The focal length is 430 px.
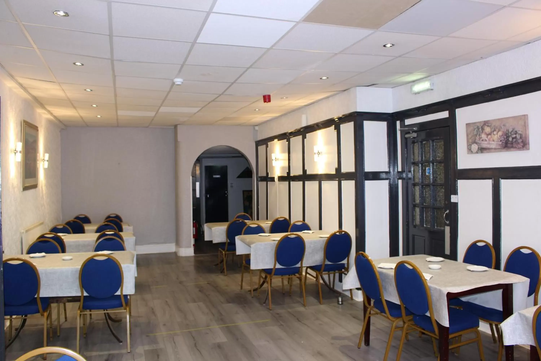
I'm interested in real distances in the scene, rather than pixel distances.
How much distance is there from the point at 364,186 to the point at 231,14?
3399mm

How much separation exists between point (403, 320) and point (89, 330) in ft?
11.4

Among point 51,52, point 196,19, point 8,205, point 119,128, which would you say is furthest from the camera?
point 119,128

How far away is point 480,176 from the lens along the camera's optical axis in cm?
463

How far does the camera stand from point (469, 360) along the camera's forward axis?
391 cm

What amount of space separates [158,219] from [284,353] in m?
6.70

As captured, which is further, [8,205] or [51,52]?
[8,205]

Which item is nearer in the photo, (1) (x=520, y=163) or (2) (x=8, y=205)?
(1) (x=520, y=163)

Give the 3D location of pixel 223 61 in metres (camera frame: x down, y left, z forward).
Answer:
(-1.24, 0.49, 4.45)

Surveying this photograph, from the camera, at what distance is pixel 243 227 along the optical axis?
25.7ft

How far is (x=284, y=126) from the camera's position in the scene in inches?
332

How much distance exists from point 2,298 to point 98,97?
421 cm

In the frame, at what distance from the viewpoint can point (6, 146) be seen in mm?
5191

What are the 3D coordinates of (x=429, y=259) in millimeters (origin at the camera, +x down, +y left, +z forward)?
(814, -1634, 4395)

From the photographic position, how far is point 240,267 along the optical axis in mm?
8258

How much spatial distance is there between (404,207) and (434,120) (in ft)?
4.20

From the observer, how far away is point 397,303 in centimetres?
394

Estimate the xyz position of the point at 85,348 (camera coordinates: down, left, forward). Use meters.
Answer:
(1.70, 1.88, 4.33)

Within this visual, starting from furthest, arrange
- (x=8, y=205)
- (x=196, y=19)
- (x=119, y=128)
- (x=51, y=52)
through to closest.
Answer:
(x=119, y=128) → (x=8, y=205) → (x=51, y=52) → (x=196, y=19)

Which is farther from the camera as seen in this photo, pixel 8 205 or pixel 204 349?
pixel 8 205

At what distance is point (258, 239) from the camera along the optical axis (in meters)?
6.06

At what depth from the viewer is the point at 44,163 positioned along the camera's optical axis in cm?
759

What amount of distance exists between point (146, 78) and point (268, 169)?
15.0 ft
